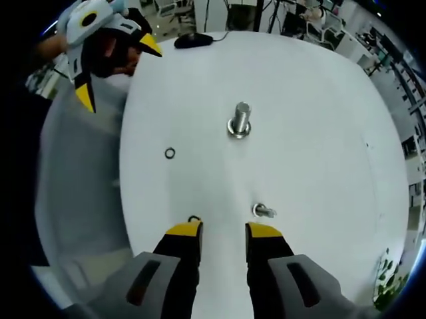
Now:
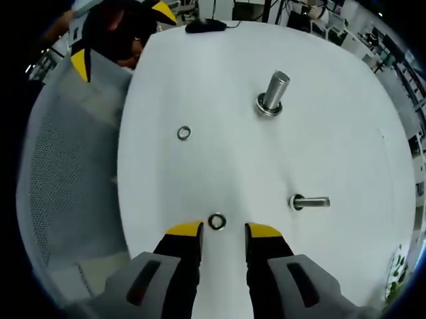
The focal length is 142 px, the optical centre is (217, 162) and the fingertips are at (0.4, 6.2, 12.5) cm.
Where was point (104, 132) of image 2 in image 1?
[106, 142]
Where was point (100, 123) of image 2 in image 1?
[102, 135]
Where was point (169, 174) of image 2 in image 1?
[160, 184]
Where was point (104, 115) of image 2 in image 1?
[105, 128]
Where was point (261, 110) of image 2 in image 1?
[231, 133]
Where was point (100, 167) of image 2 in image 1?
[104, 174]
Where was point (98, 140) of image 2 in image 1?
[101, 150]
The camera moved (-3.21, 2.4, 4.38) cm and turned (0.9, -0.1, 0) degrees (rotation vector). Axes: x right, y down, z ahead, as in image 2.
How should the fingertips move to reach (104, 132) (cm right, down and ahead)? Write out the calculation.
Same point in image 1: (106, 142)
Lens distortion: too large to triangulate
Estimated depth ≈ 16.8 cm
Right of the camera ≈ -17.9 cm
Down from the camera ≈ -4.8 cm
From the fingertips = (right, down, depth) - fingertips = (-17.9, -4.8, 16.8) - (0.4, 6.2, 12.5) = (-18.3, -11.0, 4.3) cm
If I closed now, would that point be between the fingertips? no
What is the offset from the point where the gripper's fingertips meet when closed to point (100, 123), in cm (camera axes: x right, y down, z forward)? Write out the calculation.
Same point in image 1: (102, 135)
Lens distortion: too large to triangulate
Estimated depth ≈ 16.1 cm
Right of the camera ≈ -18.7 cm
Down from the camera ≈ -6.2 cm
From the fingertips = (right, down, depth) - fingertips = (-18.7, -6.2, 16.1) - (0.4, 6.2, 12.5) = (-19.1, -12.4, 3.6) cm
If I closed now, would that point be between the fingertips? no
